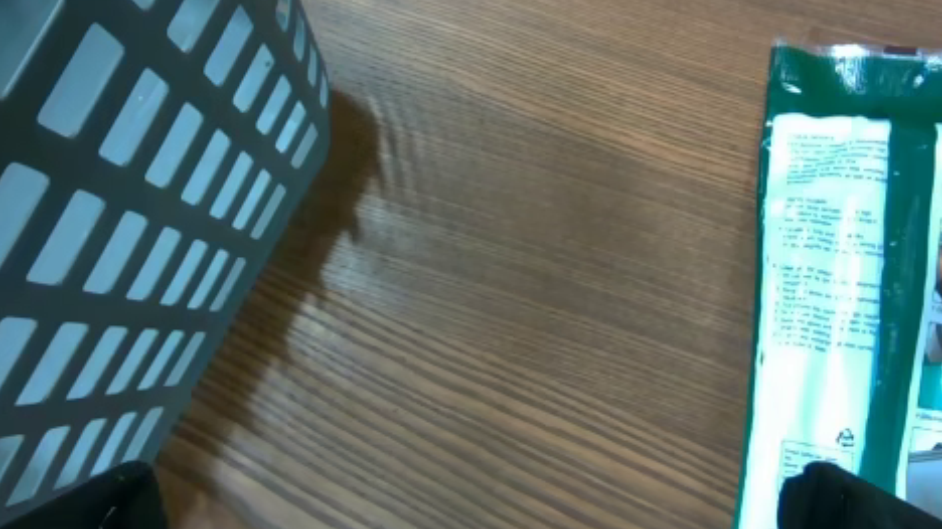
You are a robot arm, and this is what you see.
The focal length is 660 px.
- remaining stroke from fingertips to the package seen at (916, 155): 0.22 m
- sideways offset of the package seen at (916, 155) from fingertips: Right 0.20 m
